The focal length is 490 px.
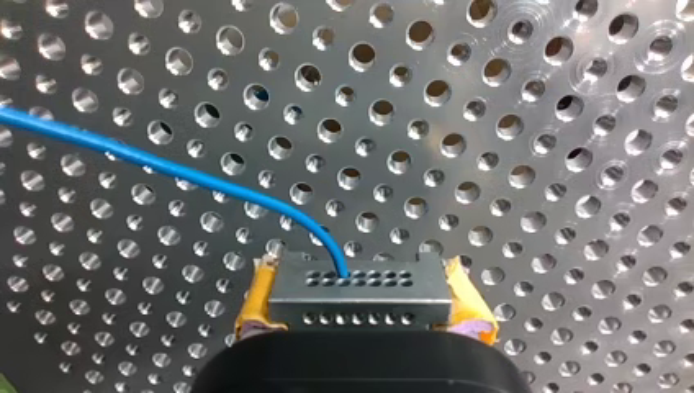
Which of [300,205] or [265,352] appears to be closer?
[265,352]

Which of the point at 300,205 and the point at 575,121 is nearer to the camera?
the point at 575,121

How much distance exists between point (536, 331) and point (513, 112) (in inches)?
3.94

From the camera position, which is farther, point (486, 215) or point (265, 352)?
point (486, 215)

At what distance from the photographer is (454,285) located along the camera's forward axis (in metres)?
0.121

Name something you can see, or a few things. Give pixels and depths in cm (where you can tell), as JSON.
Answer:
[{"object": "blue cable", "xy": [166, 169]}, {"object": "grey connector", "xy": [360, 305], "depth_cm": 10.9}]

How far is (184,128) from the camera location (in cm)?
18.2

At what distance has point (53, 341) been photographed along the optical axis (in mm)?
239

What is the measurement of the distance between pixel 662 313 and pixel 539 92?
11.5cm

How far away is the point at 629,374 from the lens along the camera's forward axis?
22.3 cm

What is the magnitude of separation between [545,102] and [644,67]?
31mm

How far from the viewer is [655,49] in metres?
0.159

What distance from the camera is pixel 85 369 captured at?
246 millimetres

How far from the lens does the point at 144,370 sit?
0.244 metres

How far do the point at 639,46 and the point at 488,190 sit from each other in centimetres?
6.6

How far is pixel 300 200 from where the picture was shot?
0.194 metres

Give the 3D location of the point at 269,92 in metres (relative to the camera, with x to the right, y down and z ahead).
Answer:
(-0.028, -0.042, 0.174)

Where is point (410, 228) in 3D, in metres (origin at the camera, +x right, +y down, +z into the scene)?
(0.024, 0.007, 0.195)
